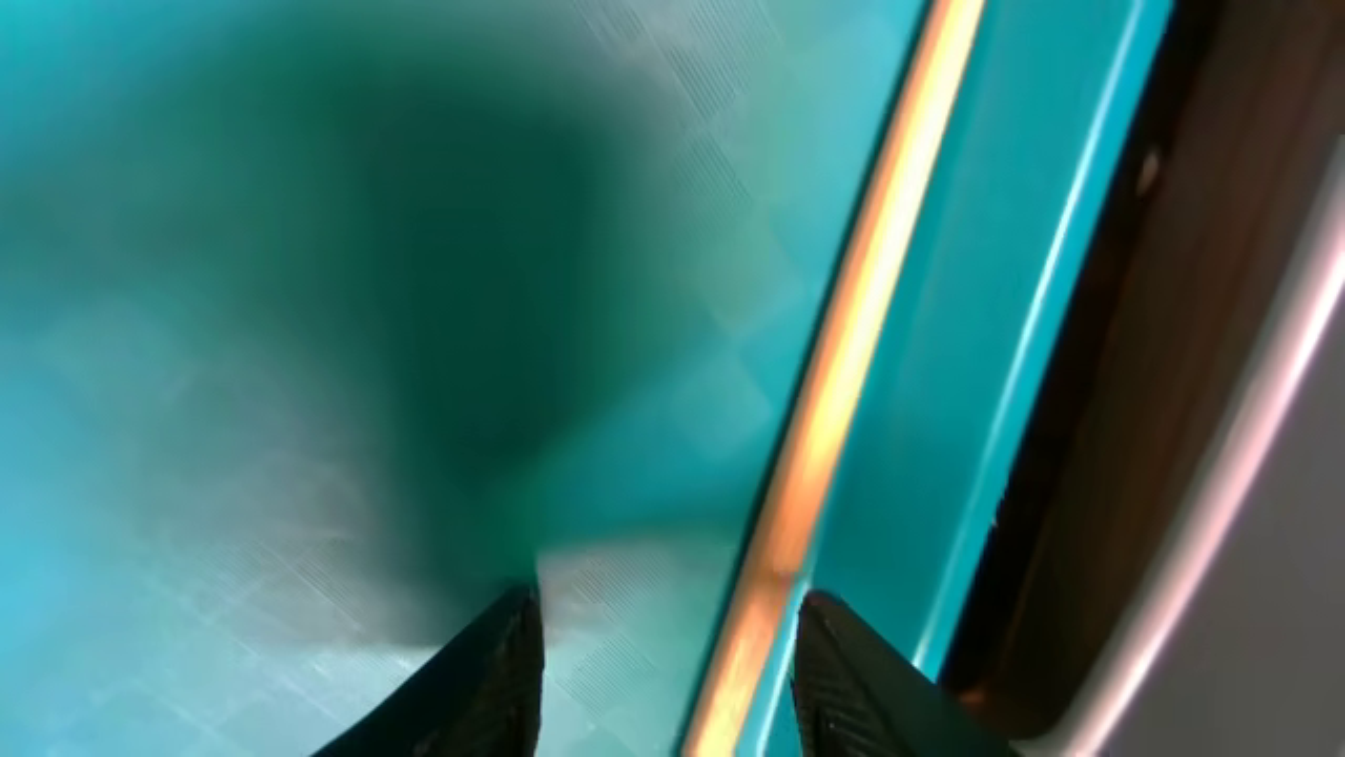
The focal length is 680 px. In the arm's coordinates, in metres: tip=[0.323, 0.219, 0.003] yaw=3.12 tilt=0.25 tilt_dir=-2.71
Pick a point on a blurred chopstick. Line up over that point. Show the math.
Blurred chopstick: pixel (843, 400)
Spot straight below the gripper: (655, 598)
Offset right in the image ≈ 0.026 m
Offset up in the image ≈ 0.031 m
Image right, in the arm's axes = (cos(yaw), sin(yaw)) = (cos(3.12), sin(3.12)) = (-1.000, 0.022)
Image up, in the arm's axes = (-sin(yaw), cos(yaw)) = (-0.022, -1.000)
Move = offset right × image right + offset up × image up = 0.026 × (-1.000, 0.022) + 0.031 × (-0.022, -1.000) = (-0.027, -0.030) m
Goal = tip + move = (0.323, 0.219) + (-0.027, -0.030) = (0.296, 0.189) m
Length of the move = √((-0.027)² + (-0.030)²) = 0.040 m
Lined up before the move (within 0.02 m)? 0.040 ≥ 0.02, so no
